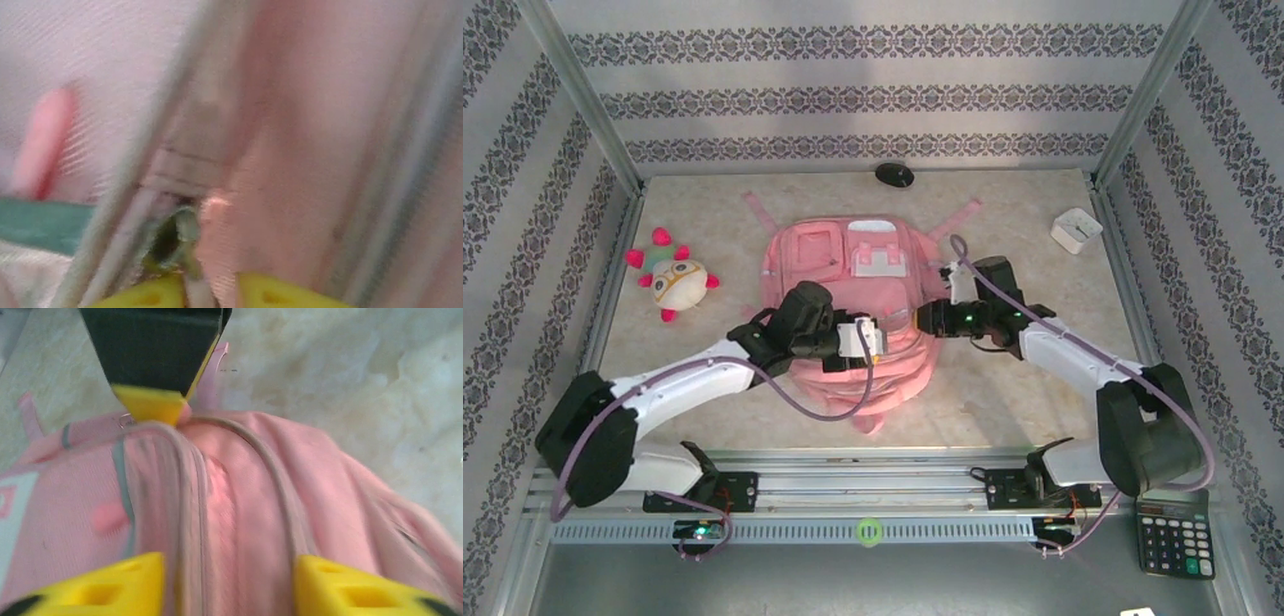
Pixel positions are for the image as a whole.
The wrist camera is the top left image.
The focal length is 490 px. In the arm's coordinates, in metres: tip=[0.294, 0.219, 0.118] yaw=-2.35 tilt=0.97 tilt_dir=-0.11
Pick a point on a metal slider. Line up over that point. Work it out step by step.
Metal slider: at (174, 238)
Where the gripper would land: (301, 284)
Gap right in the picture ≈ -0.008 m
Gap up in the picture ≈ 0.011 m
Picture right, in the arm's axes = (cos(yaw), sin(yaw)) = (cos(-2.35), sin(-2.35)) = (-0.703, -0.711)
Picture up, in the arm's axes = (-sin(yaw), cos(yaw)) = (0.711, -0.703)
Move = gap right * picture right + gap up * picture up = -0.008 * (-0.703, -0.711) + 0.011 * (0.711, -0.703) = (0.013, -0.002) m
Goal = tip + move = (0.294, 0.219) + (0.013, -0.002) = (0.307, 0.217) m
Length of the move = sqrt(0.013^2 + (-0.002)^2) = 0.013 m
Lined up already (within 0.02 m)? 0.013 < 0.02, so yes
